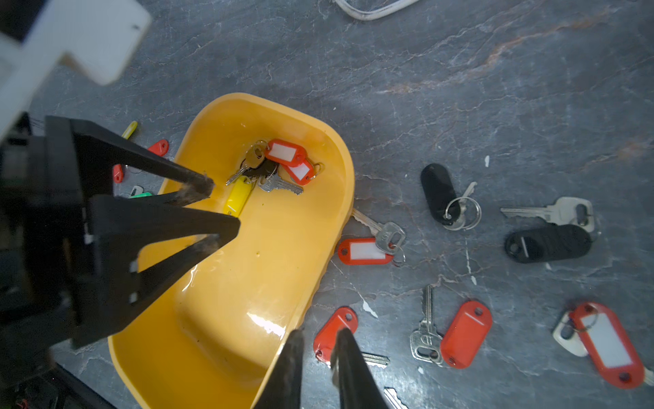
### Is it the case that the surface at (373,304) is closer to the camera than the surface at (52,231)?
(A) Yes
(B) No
(B) No

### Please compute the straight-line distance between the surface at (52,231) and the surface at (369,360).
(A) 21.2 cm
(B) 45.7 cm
(A) 21.2 cm

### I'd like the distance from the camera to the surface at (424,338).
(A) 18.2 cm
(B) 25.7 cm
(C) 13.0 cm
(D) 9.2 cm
(A) 18.2 cm

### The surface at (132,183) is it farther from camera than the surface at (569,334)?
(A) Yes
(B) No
(A) Yes

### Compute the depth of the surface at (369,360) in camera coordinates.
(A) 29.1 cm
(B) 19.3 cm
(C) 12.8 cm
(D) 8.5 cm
(B) 19.3 cm

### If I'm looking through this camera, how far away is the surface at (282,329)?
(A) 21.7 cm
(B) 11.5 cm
(A) 21.7 cm

